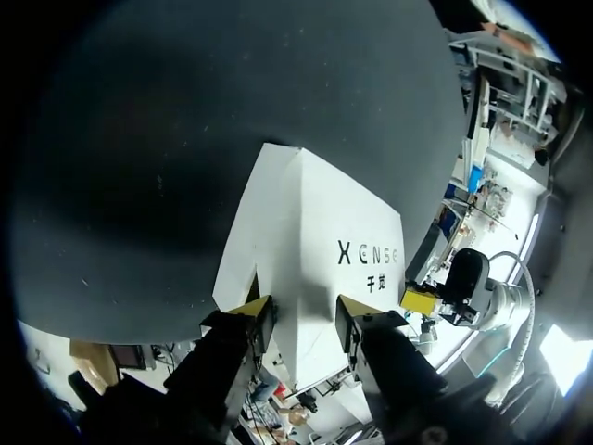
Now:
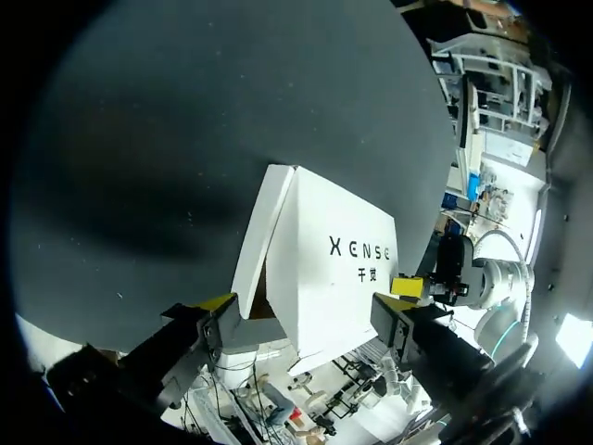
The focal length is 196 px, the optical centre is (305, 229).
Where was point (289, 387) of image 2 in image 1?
[274, 363]
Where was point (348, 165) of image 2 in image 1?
[361, 143]
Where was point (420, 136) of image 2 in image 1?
[434, 123]
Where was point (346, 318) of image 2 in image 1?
hidden
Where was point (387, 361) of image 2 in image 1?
hidden
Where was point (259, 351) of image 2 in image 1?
hidden
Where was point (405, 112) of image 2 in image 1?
[423, 95]
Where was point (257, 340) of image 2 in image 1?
hidden
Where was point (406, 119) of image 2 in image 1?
[423, 102]
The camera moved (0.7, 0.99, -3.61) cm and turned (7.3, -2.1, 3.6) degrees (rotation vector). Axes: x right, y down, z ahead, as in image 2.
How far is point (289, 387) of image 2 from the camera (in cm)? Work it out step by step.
Match in image 1: (274, 363)
Lens distortion: too large to triangulate
Depth ≈ 195.9 cm
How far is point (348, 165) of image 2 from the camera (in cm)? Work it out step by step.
Match in image 1: (361, 143)
Lens distortion: too large to triangulate
Depth ≈ 23.2 cm
